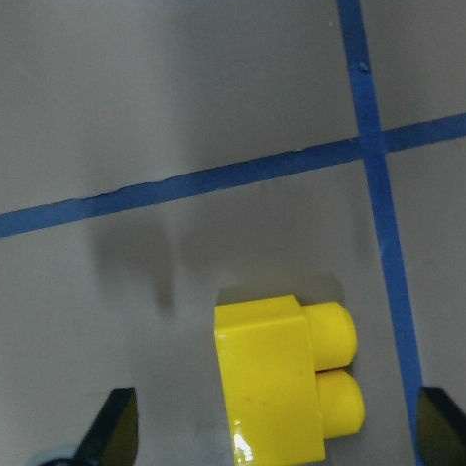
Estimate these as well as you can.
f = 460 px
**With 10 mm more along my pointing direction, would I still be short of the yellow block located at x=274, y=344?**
Yes

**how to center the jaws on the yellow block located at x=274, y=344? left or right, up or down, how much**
Left: 1 mm; up: 9 mm

